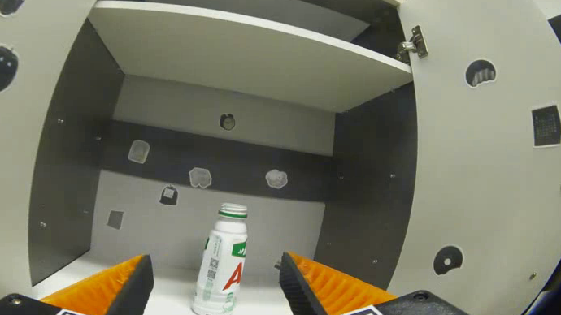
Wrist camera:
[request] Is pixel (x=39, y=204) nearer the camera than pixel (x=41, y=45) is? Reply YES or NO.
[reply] NO
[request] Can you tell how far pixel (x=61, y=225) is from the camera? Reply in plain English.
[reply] About 10.9 in from the camera.
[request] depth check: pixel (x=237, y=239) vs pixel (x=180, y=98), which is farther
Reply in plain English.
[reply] Pixel (x=180, y=98) is deeper.
